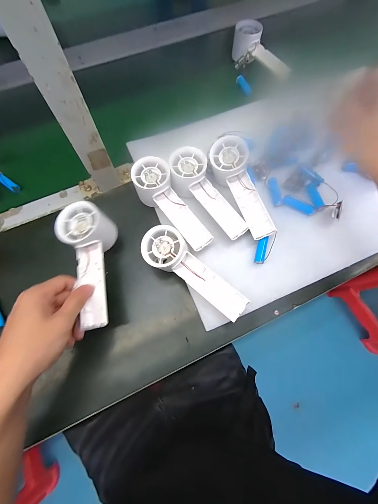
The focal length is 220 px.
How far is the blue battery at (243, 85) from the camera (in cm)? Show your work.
Endpoints: (237, 76), (250, 95)
True span ≈ 4.9 cm
Apparent span = √((250 - 237)² + (95 - 76)²) = 23 px
Depth = focal length × true span / apparent span = 220 × 4.9 / 23 = 46.9 cm
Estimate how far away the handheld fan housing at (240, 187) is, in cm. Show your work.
Endpoints: (222, 136), (258, 240)
True span ≈ 16.9 cm
Apparent span = √((258 - 222)² + (240 - 136)²) = 110 px
Depth = focal length × true span / apparent span = 220 × 16.9 / 110 = 33.8 cm
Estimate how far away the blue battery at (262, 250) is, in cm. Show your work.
Endpoints: (263, 238), (259, 264)
True span ≈ 4.0 cm
Apparent span = √((263 - 259)² + (264 - 238)²) = 26 px
Depth = focal length × true span / apparent span = 220 × 4.0 / 26 = 33.8 cm
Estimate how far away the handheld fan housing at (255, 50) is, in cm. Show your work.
Endpoints: (237, 22), (285, 79)
True span ≈ 16.7 cm
Apparent span = √((285 - 237)² + (79 - 22)²) = 75 px
Depth = focal length × true span / apparent span = 220 × 16.7 / 75 = 49.0 cm
